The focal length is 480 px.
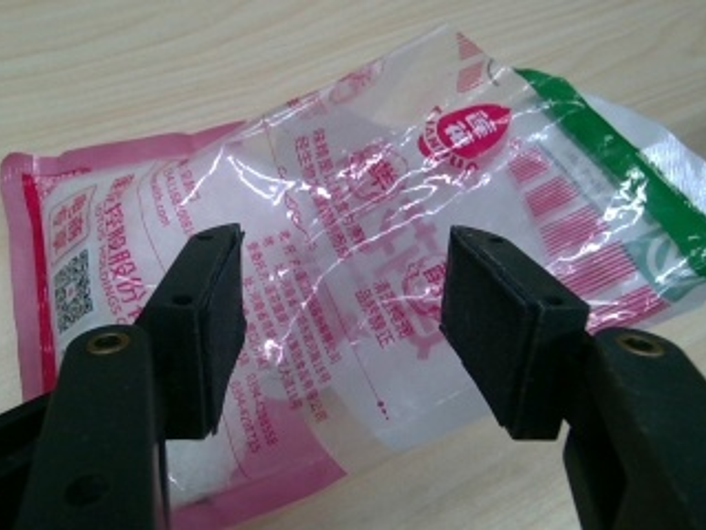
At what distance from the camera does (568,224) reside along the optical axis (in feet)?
0.50

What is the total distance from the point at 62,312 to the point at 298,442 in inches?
3.41

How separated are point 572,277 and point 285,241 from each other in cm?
8.7

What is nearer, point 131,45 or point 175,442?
point 175,442

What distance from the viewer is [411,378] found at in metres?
0.14

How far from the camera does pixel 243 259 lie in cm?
14.9

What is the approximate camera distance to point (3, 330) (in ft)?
0.55

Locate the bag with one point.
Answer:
(365, 210)

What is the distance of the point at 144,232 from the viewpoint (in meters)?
0.14

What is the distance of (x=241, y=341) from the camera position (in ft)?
0.35

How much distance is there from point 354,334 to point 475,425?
0.07m

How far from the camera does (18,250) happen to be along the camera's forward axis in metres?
0.17

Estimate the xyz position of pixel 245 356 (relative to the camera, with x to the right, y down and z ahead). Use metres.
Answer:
(-0.033, 0.028, 0.145)

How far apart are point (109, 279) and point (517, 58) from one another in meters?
0.25

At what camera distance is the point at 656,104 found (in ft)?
0.94

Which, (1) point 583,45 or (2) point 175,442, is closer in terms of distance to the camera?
(2) point 175,442

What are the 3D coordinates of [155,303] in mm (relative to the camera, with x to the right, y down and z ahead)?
(-32, 6, 75)

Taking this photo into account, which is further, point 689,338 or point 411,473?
point 689,338
